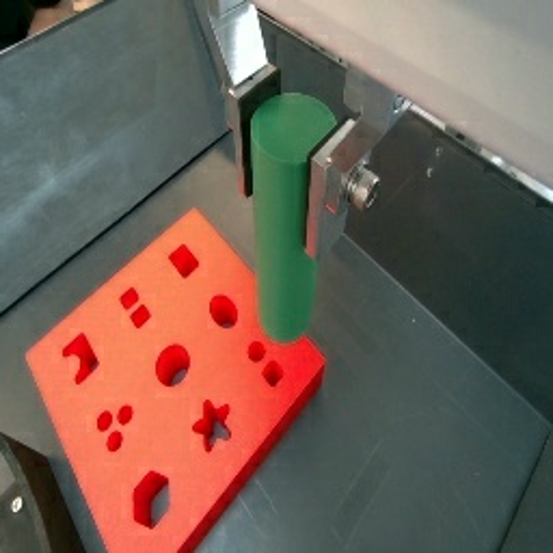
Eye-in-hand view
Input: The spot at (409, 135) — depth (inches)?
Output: 13.7
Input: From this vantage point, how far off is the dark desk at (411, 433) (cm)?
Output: 35.7
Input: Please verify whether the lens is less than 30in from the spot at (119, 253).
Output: Yes.
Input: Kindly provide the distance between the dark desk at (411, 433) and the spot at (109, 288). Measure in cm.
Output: 35.8
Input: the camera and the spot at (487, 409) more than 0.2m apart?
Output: Yes.
